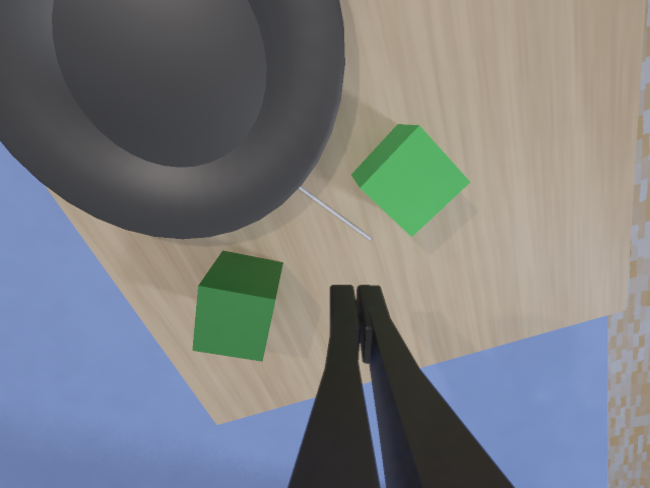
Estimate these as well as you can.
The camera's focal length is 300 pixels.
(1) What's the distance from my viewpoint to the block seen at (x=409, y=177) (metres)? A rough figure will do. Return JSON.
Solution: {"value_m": 0.15}
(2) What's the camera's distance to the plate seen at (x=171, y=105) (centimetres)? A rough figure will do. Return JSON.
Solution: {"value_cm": 17}
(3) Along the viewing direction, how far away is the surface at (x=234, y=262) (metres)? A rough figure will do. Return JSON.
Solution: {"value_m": 0.20}
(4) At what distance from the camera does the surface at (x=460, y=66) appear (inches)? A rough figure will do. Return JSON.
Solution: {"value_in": 7}
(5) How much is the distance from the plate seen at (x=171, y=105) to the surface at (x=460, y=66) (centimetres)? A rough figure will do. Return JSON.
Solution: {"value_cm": 17}
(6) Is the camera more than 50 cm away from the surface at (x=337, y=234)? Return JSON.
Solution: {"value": false}
